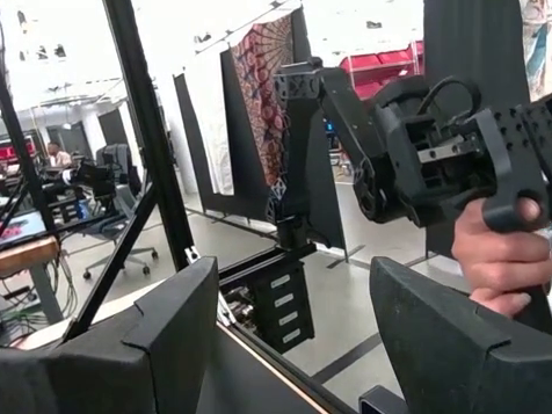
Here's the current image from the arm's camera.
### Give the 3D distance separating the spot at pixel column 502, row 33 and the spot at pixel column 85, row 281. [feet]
Somewhere around 11.0 feet.

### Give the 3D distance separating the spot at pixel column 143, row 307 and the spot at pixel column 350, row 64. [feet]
Somewhere around 13.5 feet.

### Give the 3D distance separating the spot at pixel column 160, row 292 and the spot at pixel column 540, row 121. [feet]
Somewhere around 0.8 feet.

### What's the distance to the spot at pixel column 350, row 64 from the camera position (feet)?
It's about 12.6 feet away.

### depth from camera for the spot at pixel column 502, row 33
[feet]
Its depth is about 5.6 feet.

